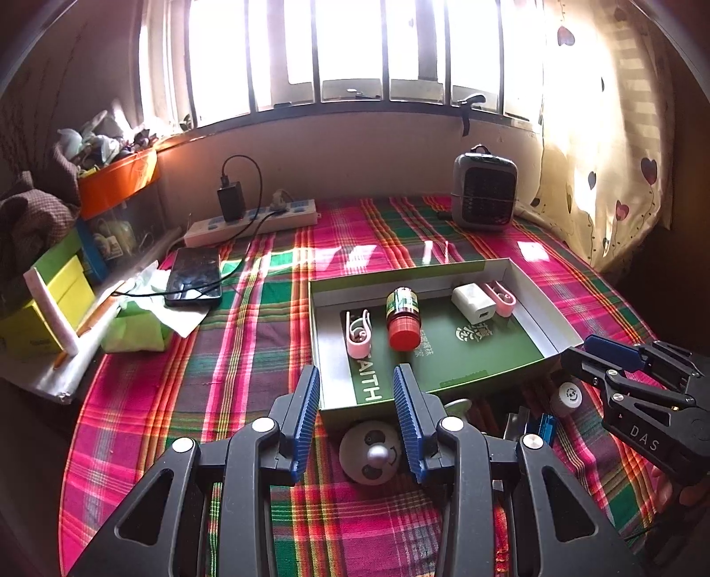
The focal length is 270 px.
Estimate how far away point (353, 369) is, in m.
0.226
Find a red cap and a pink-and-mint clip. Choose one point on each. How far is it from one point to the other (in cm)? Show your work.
Red cap: pixel (405, 337), depth ≈ 22.4 cm
Pink-and-mint clip: pixel (504, 299), depth ≈ 27.2 cm
Offset across the image ≈ 12.8 cm
Depth offset = 27.2 - 22.4 = 4.8 cm
Straight-line distance = sqrt(offset across the image^2 + depth offset^2) = sqrt(12.8^2 + 4.8^2) = 13.7 cm
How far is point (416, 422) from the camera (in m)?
0.080
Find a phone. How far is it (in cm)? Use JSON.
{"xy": [195, 275], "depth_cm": 32.3}
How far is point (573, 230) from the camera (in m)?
0.478
